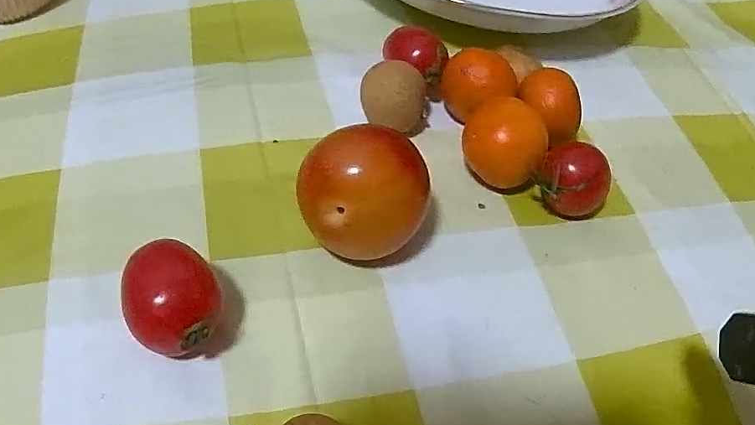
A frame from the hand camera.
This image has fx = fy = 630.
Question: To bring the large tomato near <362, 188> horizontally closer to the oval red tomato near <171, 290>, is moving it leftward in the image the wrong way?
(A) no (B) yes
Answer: (A)

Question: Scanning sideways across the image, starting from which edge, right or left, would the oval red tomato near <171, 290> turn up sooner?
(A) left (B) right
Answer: (A)

